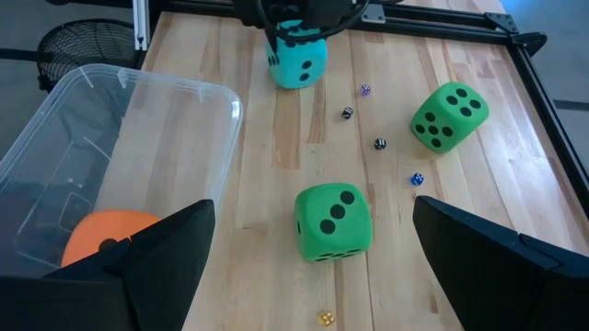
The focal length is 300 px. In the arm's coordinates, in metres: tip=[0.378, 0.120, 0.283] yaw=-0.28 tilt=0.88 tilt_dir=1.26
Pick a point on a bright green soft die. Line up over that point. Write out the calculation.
Bright green soft die: at (332, 210)
Going straight down, the gripper lands at: (291, 299)
Offset right in the image ≈ 0.043 m
Offset up in the image ≈ 0.086 m
Image right, in the arm's axes = (cos(yaw), sin(yaw)) = (cos(-0.28), sin(-0.28)) = (0.961, -0.276)
Image up, in the arm's axes = (-sin(yaw), cos(yaw)) = (0.276, 0.961)
Move = offset right × image right + offset up × image up = 0.043 × (0.961, -0.276) + 0.086 × (0.276, 0.961) = (0.065, 0.071) m
Target = tip + move = (0.378, 0.120) + (0.065, 0.071) = (0.443, 0.191) m
Length of the move = √(0.065² + 0.071²) = 0.096 m
Lined up before moving (within 0.02 m)? 0.096 ≥ 0.02, so no
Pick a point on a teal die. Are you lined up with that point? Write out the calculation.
Teal die: at (297, 62)
Going straight down, the gripper lands at: (291, 299)
Offset right in the image ≈ 0.006 m
Offset up in the image ≈ 0.331 m
Image right, in the arm's axes = (cos(yaw), sin(yaw)) = (cos(-0.28), sin(-0.28)) = (0.961, -0.276)
Image up, in the arm's axes = (-sin(yaw), cos(yaw)) = (0.276, 0.961)
Move = offset right × image right + offset up × image up = 0.006 × (0.961, -0.276) + 0.331 × (0.276, 0.961) = (0.097, 0.316) m
Target = tip + move = (0.378, 0.120) + (0.097, 0.316) = (0.475, 0.436) m
Length of the move = √(0.097² + 0.316²) = 0.331 m
Lined up (within 0.02 m)? 0.331 ≥ 0.02, so no
